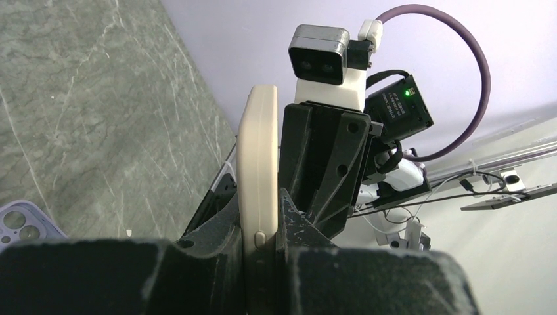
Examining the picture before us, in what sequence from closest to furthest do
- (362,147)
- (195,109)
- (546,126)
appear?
(362,147) < (195,109) < (546,126)

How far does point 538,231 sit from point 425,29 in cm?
91.4

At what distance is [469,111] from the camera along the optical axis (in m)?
0.73

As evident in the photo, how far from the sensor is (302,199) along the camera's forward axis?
249 mm

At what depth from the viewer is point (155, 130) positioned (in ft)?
1.53

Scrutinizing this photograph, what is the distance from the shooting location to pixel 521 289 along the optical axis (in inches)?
46.46

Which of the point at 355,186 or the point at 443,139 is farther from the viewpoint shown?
the point at 443,139

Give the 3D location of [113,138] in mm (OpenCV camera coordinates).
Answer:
(-223, -29, 381)

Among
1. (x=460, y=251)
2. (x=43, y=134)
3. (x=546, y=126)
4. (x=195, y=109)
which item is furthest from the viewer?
(x=460, y=251)

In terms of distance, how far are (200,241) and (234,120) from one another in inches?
27.92

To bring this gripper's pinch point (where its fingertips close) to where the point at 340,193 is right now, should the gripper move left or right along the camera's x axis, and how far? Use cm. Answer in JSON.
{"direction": "right", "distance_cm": 5.7}

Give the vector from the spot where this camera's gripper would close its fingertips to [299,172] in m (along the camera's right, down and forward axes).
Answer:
(0.024, -0.007, 0.076)

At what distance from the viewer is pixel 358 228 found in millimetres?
1096

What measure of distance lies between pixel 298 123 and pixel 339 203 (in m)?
0.07

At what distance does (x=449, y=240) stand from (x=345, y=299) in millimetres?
1263

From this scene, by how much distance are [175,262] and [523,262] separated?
1.50m

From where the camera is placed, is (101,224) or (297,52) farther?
(101,224)

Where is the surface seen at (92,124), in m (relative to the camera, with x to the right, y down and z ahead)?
(-0.236, -0.045, 0.358)

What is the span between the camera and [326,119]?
0.23 meters

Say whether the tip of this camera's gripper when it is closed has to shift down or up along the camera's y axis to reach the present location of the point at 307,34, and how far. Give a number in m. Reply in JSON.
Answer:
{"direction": "up", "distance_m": 0.109}

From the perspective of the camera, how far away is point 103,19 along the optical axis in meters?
0.43

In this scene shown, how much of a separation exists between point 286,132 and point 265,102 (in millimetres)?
133

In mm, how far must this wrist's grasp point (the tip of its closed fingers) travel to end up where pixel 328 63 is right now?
116

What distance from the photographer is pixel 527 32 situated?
2.040 ft

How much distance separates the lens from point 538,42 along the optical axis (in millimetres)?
635

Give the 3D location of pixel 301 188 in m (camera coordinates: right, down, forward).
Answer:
(0.021, 0.025, 0.245)
